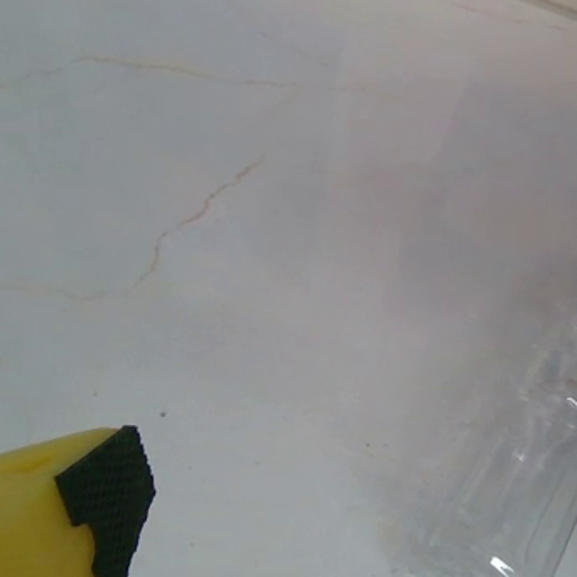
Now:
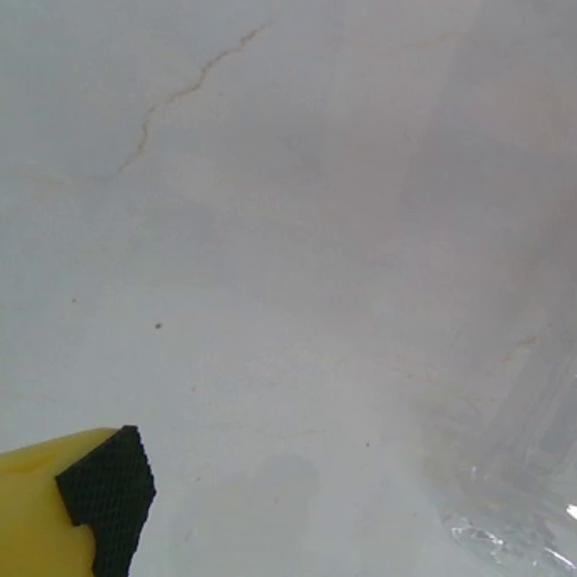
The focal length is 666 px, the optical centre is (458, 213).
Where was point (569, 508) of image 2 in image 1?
[492, 560]
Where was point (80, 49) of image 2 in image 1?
[107, 186]
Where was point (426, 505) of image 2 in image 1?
[381, 565]
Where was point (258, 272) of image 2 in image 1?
[246, 368]
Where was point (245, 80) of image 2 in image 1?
[240, 208]
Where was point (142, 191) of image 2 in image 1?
[153, 302]
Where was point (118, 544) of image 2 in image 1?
on the gripper
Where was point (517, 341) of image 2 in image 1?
[461, 424]
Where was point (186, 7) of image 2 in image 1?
[193, 149]
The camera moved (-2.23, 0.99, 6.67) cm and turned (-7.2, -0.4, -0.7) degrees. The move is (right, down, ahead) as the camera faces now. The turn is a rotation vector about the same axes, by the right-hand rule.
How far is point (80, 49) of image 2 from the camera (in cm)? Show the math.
Match in image 1: (107, 186)
Lens distortion: small
With the camera's turn undone = (107, 186) rotated by (7.2, 0.4, 0.7) degrees = (109, 97)
Parallax in y = 97 − 49 = 48 px
Pixels from centre = 97 − 213 = -116 px
Depth = (focal length × move down − pixels from centre × move ahead) ÷ parallax = (666 × 0.99 − (-116) × 6.67) ÷ 48 = (659.34 − (-773.72)) ÷ 48 = 1433.06 ÷ 48 = 29.9 cm
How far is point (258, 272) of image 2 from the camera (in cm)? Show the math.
Match in image 1: (246, 368)
Lens distortion: small
With the camera's turn undone = (246, 368) rotated by (7.2, 0.4, 0.7) degrees = (254, 279)
Parallax in y = 279 − 272 = 7 px, too small to triangulate
Depth by eye ≈ 27.2 cm
